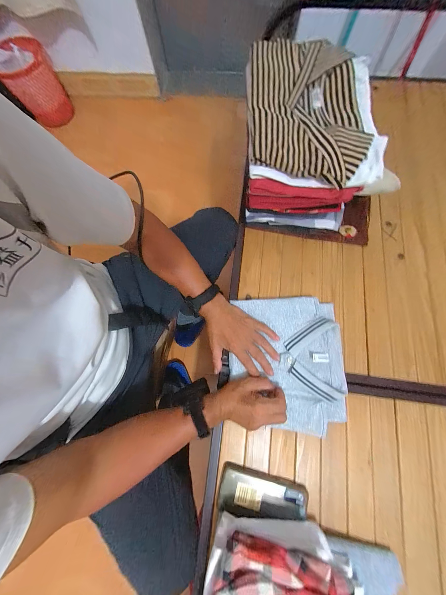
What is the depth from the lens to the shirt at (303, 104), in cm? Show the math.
Edges: (326, 40), (326, 184)
Physical size parallel to the image plane ≈ 27.3 cm
Size in pixels = 184 − 40 = 144 px
Focal length ≈ 200 px
Distance = focal length × physical size / size in pixels = 200 × 27.3 / 144 = 37.9 cm
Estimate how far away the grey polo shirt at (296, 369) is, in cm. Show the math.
Edges: (276, 298), (323, 437)
Physical size parallel to the image plane ≈ 31.3 cm
Size in pixels = √((323 − 276)² + (437 − 298)²) = 147 px
Distance = focal length × physical size / size in pixels = 200 × 31.3 / 147 = 42.6 cm
